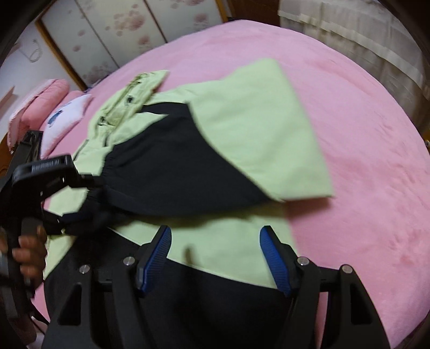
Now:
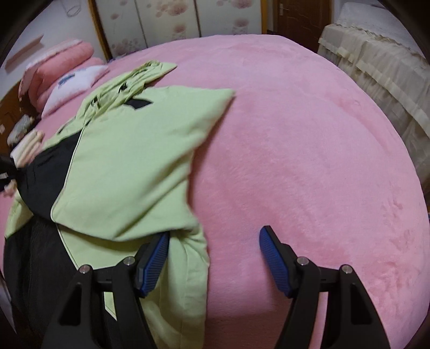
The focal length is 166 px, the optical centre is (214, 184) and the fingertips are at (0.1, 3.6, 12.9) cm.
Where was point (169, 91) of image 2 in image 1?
[180, 91]
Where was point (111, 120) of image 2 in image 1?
[135, 128]
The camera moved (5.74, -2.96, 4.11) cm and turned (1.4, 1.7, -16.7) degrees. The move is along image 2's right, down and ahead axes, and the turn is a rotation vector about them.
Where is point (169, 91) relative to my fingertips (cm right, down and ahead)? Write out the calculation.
Match in image 1: (180, 91)
Lens distortion: too large to triangulate
Depth by eye ~ 24.5 cm
Right of the camera ~ -7.8 cm
Down from the camera ~ -16.0 cm
From the fingertips = (right, down, depth) - fingertips = (-7.8, -16.0, 24.5) - (0.1, 3.6, 12.9) = (-7.9, -19.6, 11.6) cm
Between the fingers? no
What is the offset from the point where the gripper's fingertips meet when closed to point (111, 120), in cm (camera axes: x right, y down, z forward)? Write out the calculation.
Match in image 1: (135, 128)
Lens distortion: too large to triangulate
Depth by eye ~ 22.8 cm
Right of the camera ~ -17.8 cm
Down from the camera ~ -10.9 cm
From the fingertips = (right, down, depth) - fingertips = (-17.8, -10.9, 22.8) - (0.1, 3.6, 12.9) = (-17.9, -14.5, 9.9) cm
Between the fingers? no
